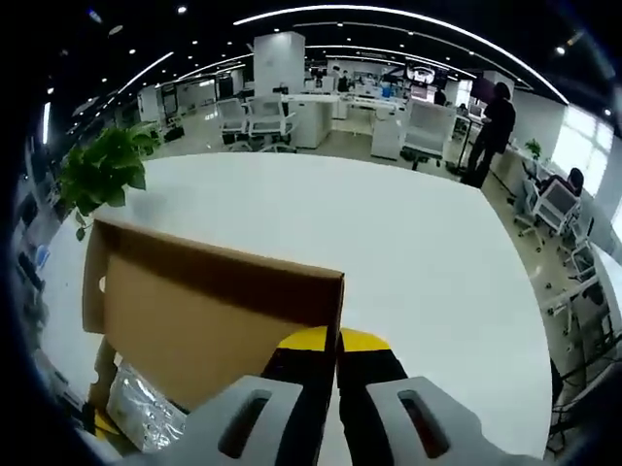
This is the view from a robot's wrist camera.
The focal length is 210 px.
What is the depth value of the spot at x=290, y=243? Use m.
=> ~0.389m
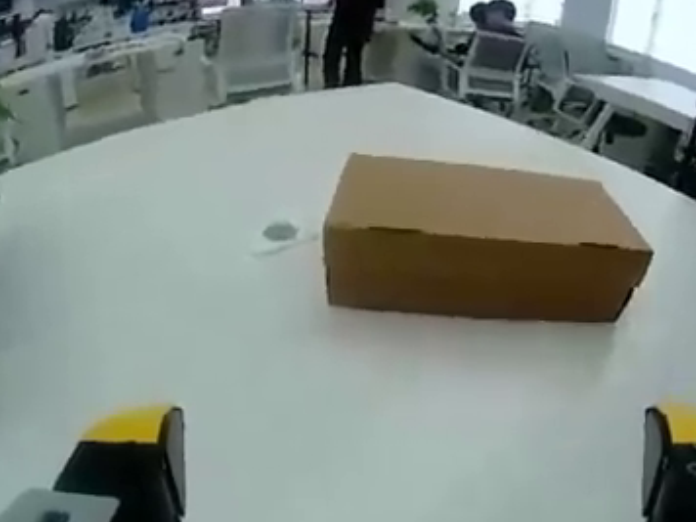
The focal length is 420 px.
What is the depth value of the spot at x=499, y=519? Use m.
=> ~0.218m
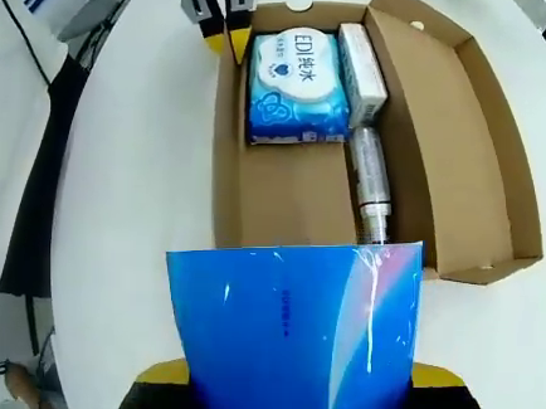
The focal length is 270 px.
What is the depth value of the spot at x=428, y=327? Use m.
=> ~0.225m
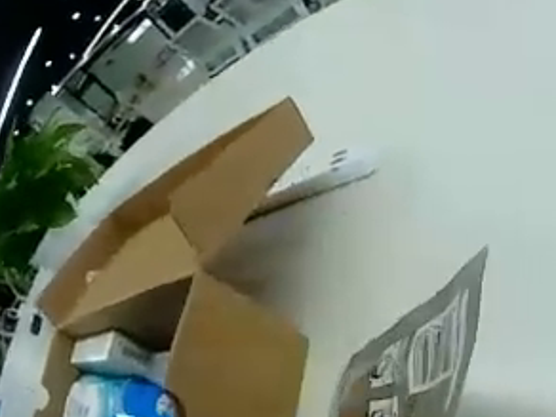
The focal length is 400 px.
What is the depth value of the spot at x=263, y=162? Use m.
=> ~0.245m
